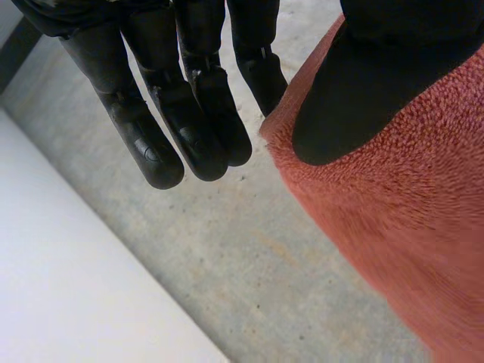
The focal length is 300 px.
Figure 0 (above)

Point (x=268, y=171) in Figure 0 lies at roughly 59.6 centimeters from the camera.
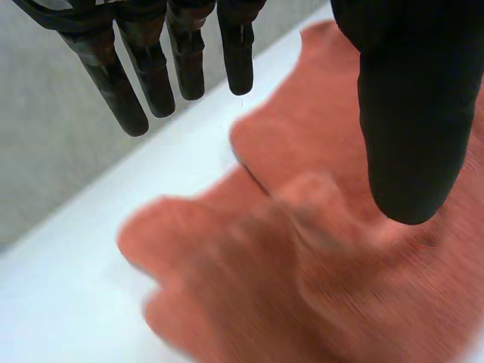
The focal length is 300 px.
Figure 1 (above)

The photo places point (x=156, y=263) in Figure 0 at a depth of 64.3 centimeters.
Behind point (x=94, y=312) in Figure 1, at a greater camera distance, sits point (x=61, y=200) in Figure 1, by 34.2 centimeters.
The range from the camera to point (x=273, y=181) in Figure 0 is 59.0 centimeters.
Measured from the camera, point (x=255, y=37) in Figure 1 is 79.6 centimeters away.
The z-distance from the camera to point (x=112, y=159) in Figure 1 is 69.0 centimeters.
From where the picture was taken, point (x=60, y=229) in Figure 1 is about 53.5 centimeters away.
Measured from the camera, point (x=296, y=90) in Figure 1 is 47.4 centimeters away.
